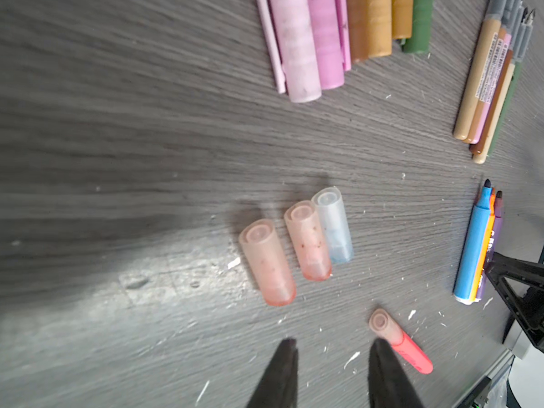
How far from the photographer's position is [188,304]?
132 millimetres

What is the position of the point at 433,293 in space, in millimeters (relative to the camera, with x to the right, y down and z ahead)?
(154, 80, 271)

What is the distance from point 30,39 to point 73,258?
5.6 centimetres

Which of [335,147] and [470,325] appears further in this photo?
[470,325]

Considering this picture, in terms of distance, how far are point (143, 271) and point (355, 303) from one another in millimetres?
134

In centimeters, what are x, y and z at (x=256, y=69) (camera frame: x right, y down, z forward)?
(-0.5, -4.8, 11.6)

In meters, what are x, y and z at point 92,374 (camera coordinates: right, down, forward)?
(-0.058, 0.053, 0.121)

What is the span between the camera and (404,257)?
0.724ft

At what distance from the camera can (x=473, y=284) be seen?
285 millimetres

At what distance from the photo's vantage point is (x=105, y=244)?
0.11 meters

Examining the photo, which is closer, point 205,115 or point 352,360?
point 205,115

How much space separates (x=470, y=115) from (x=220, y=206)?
0.19m

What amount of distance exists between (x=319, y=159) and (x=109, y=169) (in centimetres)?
8.4

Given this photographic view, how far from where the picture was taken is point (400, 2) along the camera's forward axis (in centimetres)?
12.8

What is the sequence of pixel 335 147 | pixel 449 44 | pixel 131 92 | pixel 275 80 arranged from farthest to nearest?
pixel 449 44, pixel 335 147, pixel 275 80, pixel 131 92

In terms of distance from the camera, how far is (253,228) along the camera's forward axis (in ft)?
0.44

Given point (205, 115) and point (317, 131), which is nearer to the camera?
point (205, 115)

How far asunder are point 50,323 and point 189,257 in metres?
0.04

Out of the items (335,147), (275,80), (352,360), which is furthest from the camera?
(352,360)

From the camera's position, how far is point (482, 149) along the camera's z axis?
8.89 inches

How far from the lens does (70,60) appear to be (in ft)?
0.30

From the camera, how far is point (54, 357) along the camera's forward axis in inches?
4.44

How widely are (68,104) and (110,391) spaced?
94 millimetres
